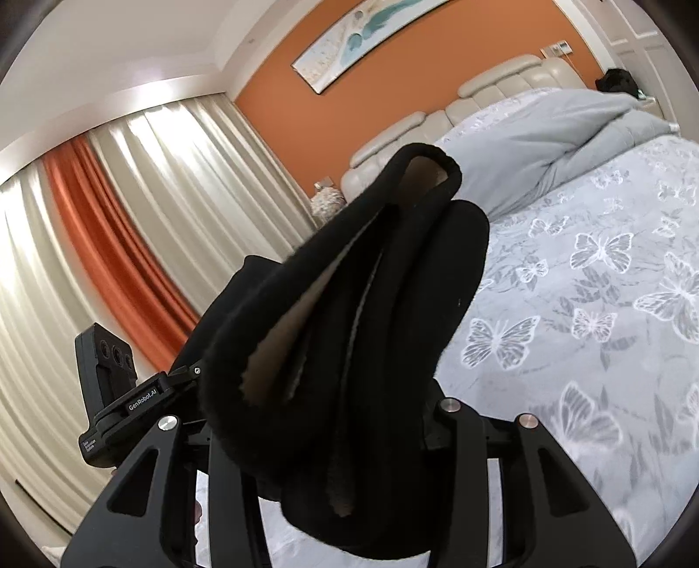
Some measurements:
Prompt: please estimate depth for pixel (479, 486)
Response: The distance between the lens and pixel (479, 486) is 44 mm.

Prompt: Range to the pants seen at (371, 306)?
Response: From the viewpoint of this photo, the pants seen at (371, 306) is 79 mm away.

Prompt: Give an estimate of the distance between pixel (181, 234) and the pants seen at (371, 306).
Response: The estimated distance from the pants seen at (371, 306) to pixel (181, 234) is 1795 mm.

Prompt: In this picture, how far from the camera is pixel (454, 356)?
Response: The camera is separated from pixel (454, 356) by 401 mm.

Prompt: What depth does the camera see pixel (528, 130) at?
Response: In camera coordinates, pixel (528, 130) has a depth of 554 mm.

